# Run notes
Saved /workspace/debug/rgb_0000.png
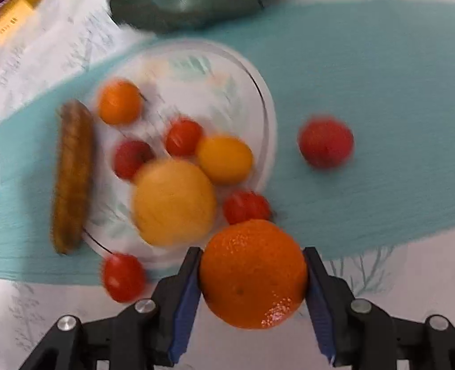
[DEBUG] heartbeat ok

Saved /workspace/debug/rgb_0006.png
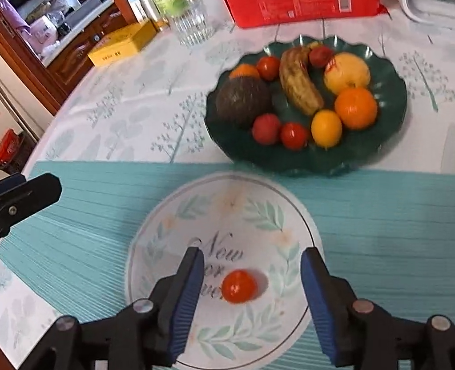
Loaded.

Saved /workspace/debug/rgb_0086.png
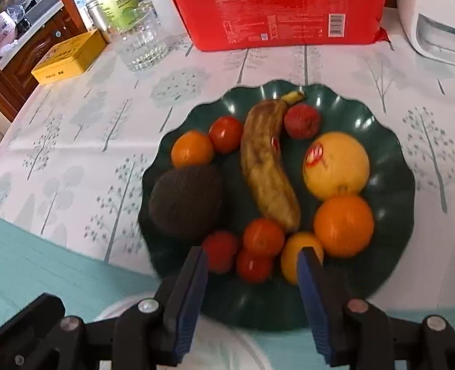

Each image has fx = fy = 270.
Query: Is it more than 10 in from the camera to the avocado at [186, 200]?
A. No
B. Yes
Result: A
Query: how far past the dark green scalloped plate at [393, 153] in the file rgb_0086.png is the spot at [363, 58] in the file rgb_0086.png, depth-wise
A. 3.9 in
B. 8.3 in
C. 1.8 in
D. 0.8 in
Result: A
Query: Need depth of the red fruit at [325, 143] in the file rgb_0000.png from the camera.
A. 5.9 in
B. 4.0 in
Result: A
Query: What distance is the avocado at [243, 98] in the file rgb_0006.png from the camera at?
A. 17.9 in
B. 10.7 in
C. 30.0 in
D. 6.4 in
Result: B
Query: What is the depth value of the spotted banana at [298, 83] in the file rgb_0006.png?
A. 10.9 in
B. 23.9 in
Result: A
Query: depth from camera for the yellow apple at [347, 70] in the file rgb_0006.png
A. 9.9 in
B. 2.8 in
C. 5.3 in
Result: A
